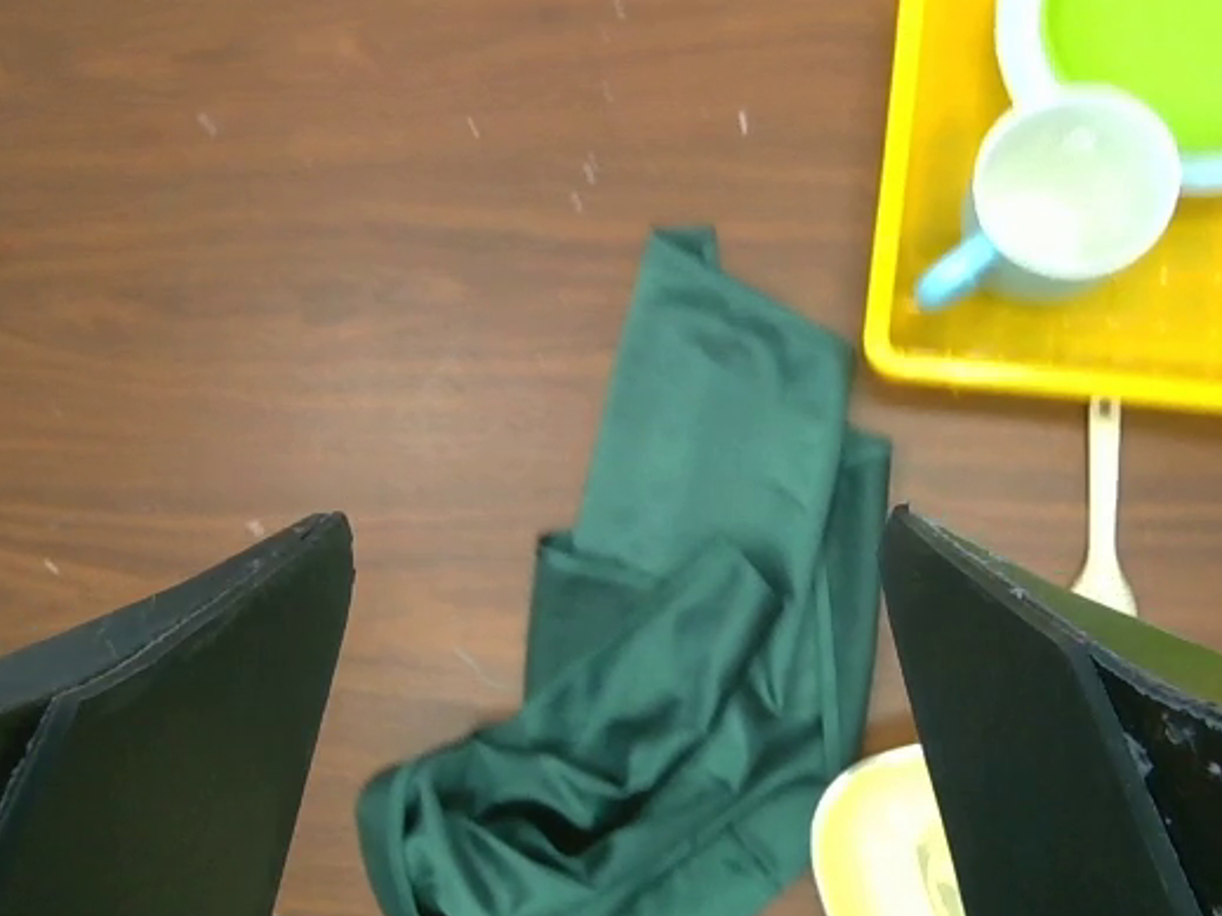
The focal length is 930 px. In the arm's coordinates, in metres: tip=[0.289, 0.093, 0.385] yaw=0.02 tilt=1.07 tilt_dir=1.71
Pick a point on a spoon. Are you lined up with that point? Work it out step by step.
Spoon: pixel (1107, 582)
Spot straight below the gripper: (765, 571)
Offset right in the picture ≈ 0.172 m
Offset up in the picture ≈ -0.006 m
Picture right, in the arm's axes = (cos(yaw), sin(yaw)) = (cos(0.02), sin(0.02)) = (1.000, 0.020)
Picture up, in the arm's axes = (-sin(yaw), cos(yaw)) = (-0.020, 1.000)
Move = offset right * picture right + offset up * picture up = 0.172 * (1.000, 0.020) + (-0.006) * (-0.020, 1.000) = (0.172, -0.003) m
New position = tip + move = (0.289, 0.093) + (0.172, -0.003) = (0.461, 0.090) m
Length of the move = sqrt(0.172^2 + (-0.003)^2) = 0.172 m
Lined up (within 0.02 m)? 0.172 >= 0.02, so no
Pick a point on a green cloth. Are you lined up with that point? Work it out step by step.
Green cloth: pixel (615, 827)
Spot straight below the gripper: (765, 571)
Offset right in the picture ≈ -0.082 m
Offset up in the picture ≈ -0.136 m
Picture right, in the arm's axes = (cos(yaw), sin(yaw)) = (cos(0.02), sin(0.02)) = (1.000, 0.020)
Picture up, in the arm's axes = (-sin(yaw), cos(yaw)) = (-0.020, 1.000)
Move = offset right * picture right + offset up * picture up = -0.082 * (1.000, 0.020) + (-0.136) * (-0.020, 1.000) = (-0.079, -0.138) m
New position = tip + move = (0.289, 0.093) + (-0.079, -0.138) = (0.210, -0.045) m
Length of the move = sqrt((-0.079)^2 + (-0.138)^2) = 0.159 m
Lined up (within 0.02 m)? 0.159 >= 0.02, so no
